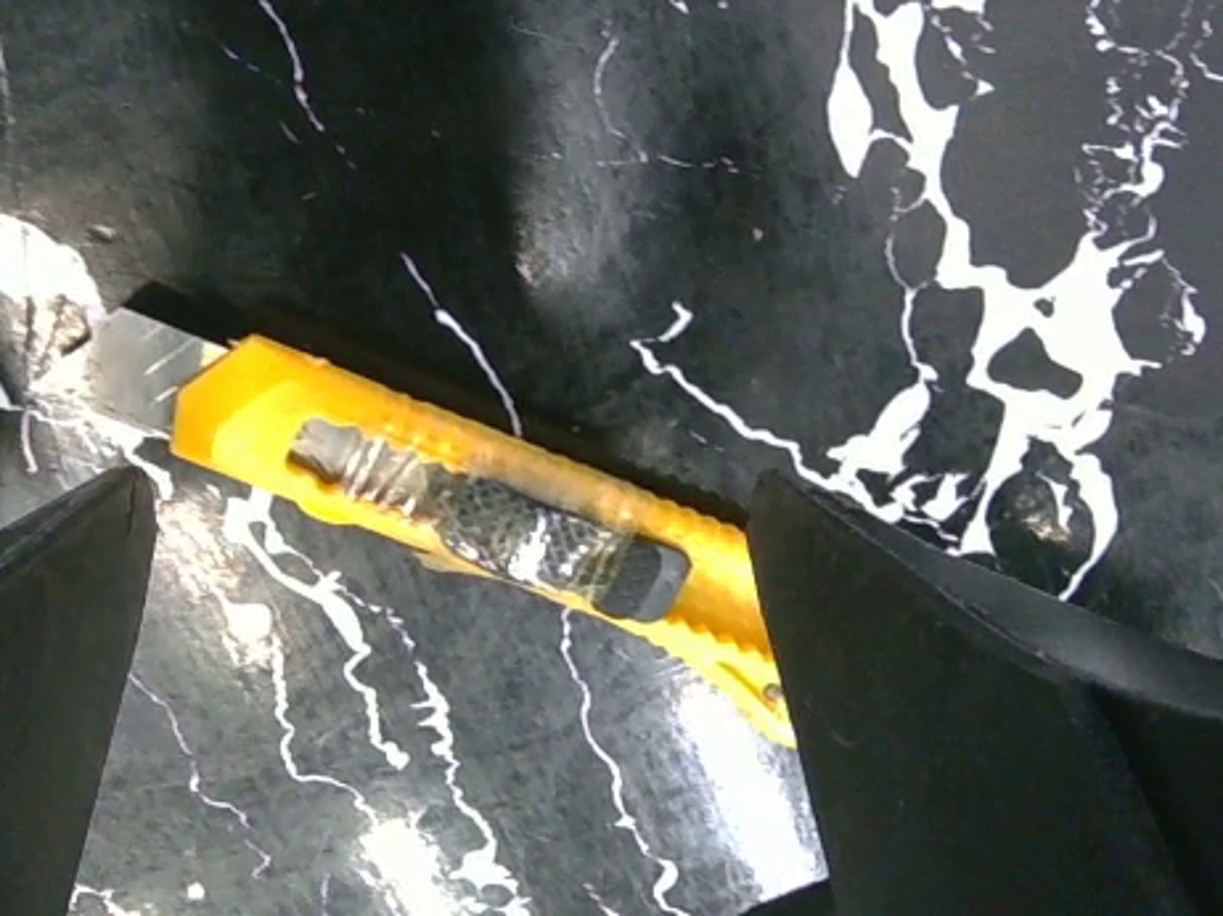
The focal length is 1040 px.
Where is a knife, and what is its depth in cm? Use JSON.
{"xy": [258, 411], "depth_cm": 15.6}
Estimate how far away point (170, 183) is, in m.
0.15
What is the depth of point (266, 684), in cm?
18.1
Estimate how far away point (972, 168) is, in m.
0.16
